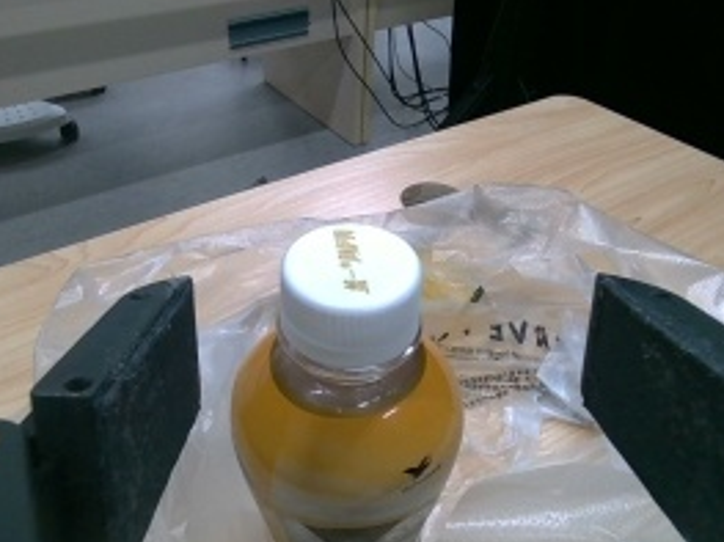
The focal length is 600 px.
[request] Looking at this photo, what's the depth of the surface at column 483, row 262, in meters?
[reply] 0.300
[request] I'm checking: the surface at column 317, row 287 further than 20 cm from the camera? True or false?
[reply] false
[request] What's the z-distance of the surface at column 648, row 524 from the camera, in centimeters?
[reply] 15.1
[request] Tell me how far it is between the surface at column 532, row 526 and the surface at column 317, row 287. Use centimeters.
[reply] 8.3
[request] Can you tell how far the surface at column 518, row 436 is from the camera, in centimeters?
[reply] 28.9
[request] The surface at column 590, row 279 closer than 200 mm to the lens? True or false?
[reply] false
